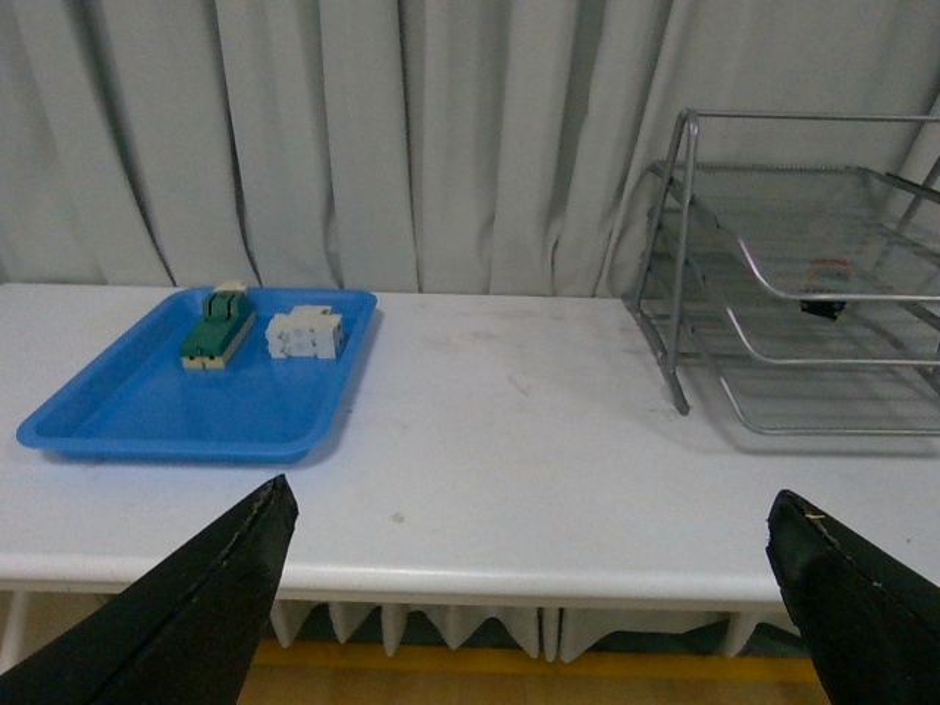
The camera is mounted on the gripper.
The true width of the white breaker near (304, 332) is 82 mm.
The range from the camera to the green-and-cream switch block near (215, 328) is 657 mm.
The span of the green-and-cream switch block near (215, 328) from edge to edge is 57 mm.
